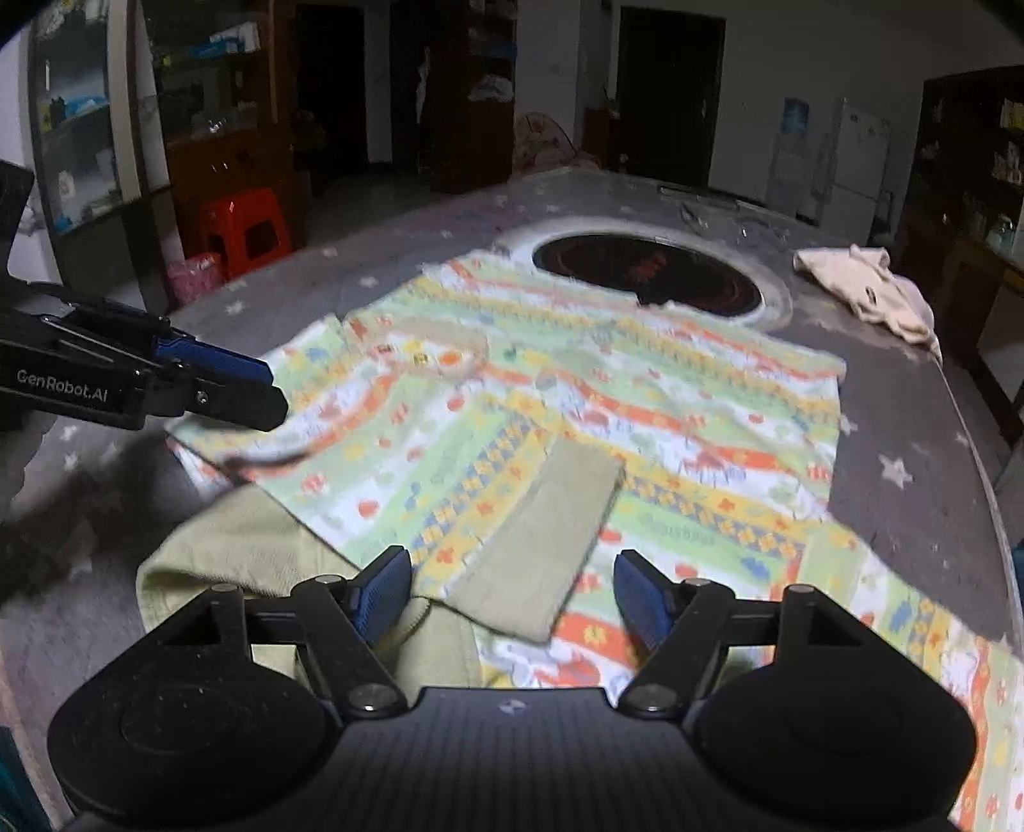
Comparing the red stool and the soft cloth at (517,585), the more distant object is the red stool.
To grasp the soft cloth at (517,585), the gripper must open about 3.4cm.
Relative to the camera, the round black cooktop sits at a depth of 45.0cm.
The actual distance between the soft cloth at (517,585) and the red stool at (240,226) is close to 207.0cm.
